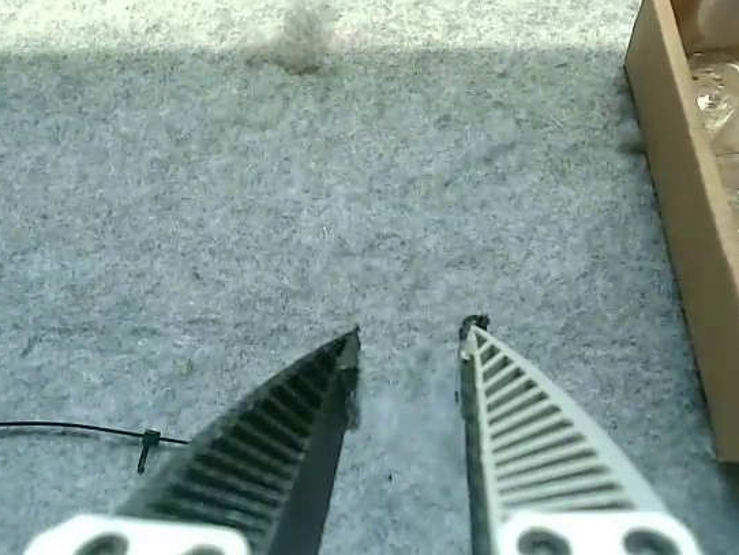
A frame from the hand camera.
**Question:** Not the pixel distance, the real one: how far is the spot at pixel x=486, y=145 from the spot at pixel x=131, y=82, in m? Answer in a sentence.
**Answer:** The 3D distance between the spot at pixel x=486, y=145 and the spot at pixel x=131, y=82 comes to 0.153 m.

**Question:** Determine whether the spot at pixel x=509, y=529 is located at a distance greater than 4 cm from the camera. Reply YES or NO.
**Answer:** YES

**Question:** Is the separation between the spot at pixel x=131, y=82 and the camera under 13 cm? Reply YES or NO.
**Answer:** NO

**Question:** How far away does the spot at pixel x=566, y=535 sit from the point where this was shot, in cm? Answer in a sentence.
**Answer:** The spot at pixel x=566, y=535 lies at roughly 7.6 cm from the camera.

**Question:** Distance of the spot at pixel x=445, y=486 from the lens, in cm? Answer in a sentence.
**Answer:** The estimated depth of the spot at pixel x=445, y=486 from the camera is 19.7 cm.

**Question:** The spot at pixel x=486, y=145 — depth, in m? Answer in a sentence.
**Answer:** From the lens, the spot at pixel x=486, y=145 is about 0.233 m away.

